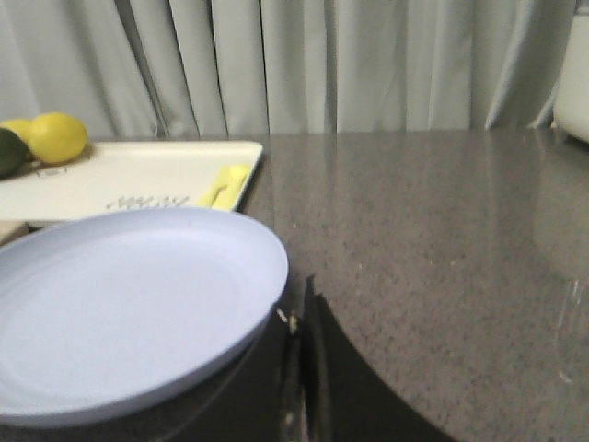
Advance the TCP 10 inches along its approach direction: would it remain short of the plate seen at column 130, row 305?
no
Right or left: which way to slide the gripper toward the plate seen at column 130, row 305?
left
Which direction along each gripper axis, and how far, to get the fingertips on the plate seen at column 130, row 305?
left by 4.7 inches, then down by 4.2 inches, then forward by 7.2 inches
